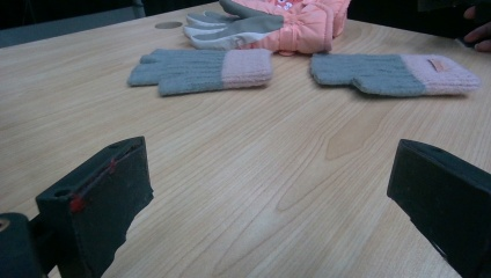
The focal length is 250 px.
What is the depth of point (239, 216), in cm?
14.7
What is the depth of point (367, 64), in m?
0.286
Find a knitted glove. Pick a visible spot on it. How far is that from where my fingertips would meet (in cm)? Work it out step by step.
Where the fingertips would meet: pixel (266, 155), depth: about 11.4 cm
Knitted glove: pixel (396, 75), depth: about 26.4 cm
Forward = object depth - fingertip depth = 26.4 - 11.4 = 15.0 cm
Right of the fingertips: about 15.0 cm
Down from the fingertips: about -7.4 cm
Distance = sqrt(forward^2 + right^2 + down^2) = sqrt(15.0^2 + 15.0^2 + (-7.4)^2) = 22.5 cm
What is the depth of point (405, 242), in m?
0.133
